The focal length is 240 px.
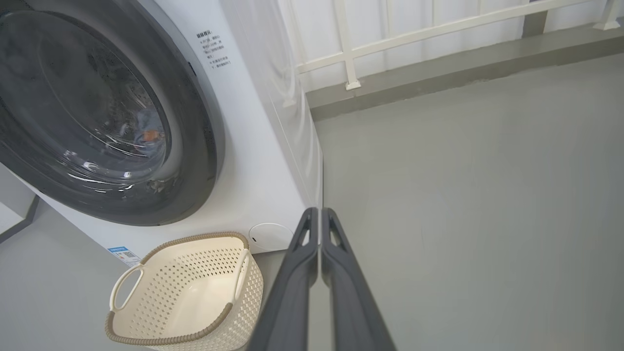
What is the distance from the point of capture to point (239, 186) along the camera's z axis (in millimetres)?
454

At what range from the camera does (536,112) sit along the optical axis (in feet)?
2.341

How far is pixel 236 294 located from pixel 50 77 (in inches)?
19.03

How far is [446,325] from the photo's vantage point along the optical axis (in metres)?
0.373

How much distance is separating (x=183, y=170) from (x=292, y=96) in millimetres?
282

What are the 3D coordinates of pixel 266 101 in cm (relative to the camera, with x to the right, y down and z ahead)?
(-7.1, -11.5, 37.4)

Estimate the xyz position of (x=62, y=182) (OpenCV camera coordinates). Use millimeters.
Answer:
(-481, 14, 438)

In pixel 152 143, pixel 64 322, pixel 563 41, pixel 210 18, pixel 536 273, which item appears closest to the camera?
pixel 210 18

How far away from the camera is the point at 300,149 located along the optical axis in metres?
0.512

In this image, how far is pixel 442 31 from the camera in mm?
964

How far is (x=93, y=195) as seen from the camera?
45.0cm

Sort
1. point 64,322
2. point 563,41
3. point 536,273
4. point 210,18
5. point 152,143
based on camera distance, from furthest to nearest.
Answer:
point 563,41 → point 64,322 → point 152,143 → point 536,273 → point 210,18

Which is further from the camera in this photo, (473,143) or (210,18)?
(473,143)

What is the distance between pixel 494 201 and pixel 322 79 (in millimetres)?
865

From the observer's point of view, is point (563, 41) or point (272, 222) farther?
point (563, 41)

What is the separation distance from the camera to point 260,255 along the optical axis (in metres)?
0.600

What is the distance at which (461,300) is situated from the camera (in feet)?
1.294

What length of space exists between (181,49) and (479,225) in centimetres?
60.8

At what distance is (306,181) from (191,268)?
370mm

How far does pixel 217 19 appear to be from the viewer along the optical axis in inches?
11.31

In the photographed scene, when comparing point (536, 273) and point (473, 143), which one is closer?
point (536, 273)

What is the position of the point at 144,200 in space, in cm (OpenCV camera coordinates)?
(-31.7, 4.9, 44.3)

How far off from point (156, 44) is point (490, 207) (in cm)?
65.9
